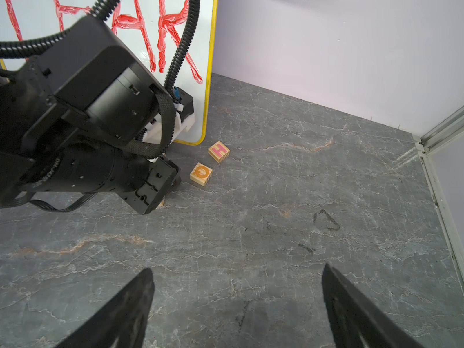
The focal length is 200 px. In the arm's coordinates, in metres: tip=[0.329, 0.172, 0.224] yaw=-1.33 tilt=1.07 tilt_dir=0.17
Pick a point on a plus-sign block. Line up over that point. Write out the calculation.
Plus-sign block: at (219, 151)
Going straight down, the gripper lands at: (218, 301)
Gap right in the picture ≈ -0.012 m
Gap up in the picture ≈ 0.228 m
Picture right, in the arm's axes = (cos(yaw), sin(yaw)) = (cos(-1.33), sin(-1.33)) = (0.238, -0.971)
Picture up, in the arm's axes = (-sin(yaw), cos(yaw)) = (0.971, 0.238)
Move = gap right × picture right + gap up × picture up = -0.012 × (0.238, -0.971) + 0.228 × (0.971, 0.238) = (0.219, 0.066) m
New position = tip + move = (0.329, 0.172) + (0.219, 0.066) = (0.548, 0.238) m
Distance to move = √(0.219² + 0.066²) = 0.229 m
Lined up before moving (within 0.02 m)? 0.229 ≥ 0.02, so no
